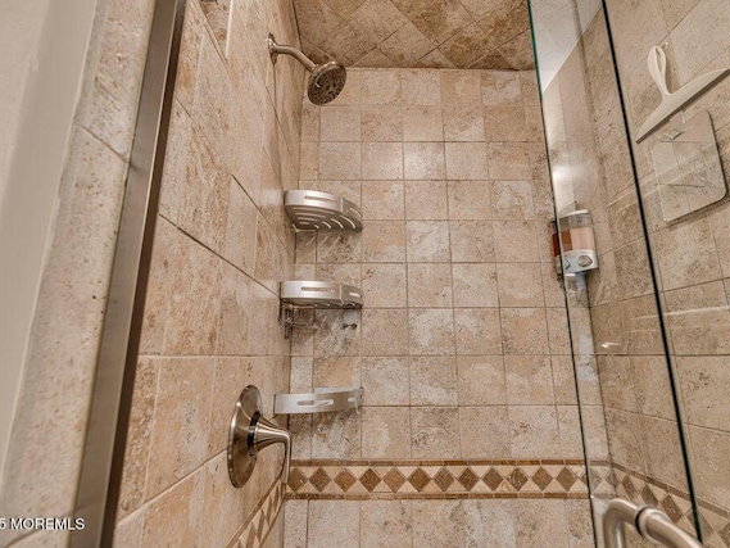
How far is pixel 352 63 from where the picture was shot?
1.44 meters

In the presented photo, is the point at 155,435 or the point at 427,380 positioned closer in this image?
the point at 155,435

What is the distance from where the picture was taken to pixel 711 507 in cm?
55

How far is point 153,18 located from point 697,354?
1.06 meters

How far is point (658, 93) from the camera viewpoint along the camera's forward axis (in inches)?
32.3

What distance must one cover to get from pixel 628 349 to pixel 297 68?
1347 millimetres

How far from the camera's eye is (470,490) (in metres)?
1.17

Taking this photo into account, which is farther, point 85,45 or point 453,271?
point 453,271

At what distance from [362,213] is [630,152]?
2.94ft

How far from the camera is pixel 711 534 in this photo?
0.50m

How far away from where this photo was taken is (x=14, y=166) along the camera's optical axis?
22 cm

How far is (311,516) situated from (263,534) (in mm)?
326

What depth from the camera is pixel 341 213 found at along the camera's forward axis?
1149 mm

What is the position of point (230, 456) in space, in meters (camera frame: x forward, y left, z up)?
(0.63, 0.24, -0.33)

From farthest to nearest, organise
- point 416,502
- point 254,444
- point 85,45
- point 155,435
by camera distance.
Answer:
1. point 416,502
2. point 254,444
3. point 155,435
4. point 85,45

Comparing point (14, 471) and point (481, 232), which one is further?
point (481, 232)

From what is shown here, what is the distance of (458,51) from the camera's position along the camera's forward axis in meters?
1.39

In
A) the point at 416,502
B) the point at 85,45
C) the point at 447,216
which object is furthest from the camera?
the point at 447,216

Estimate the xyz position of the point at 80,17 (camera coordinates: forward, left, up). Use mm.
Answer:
(277, 225, 203)

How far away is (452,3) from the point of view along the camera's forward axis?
1.20 m

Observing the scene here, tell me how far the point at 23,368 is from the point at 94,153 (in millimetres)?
185

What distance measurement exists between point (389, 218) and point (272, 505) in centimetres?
101

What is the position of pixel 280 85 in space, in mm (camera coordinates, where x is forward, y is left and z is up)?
(1047, 254, 567)
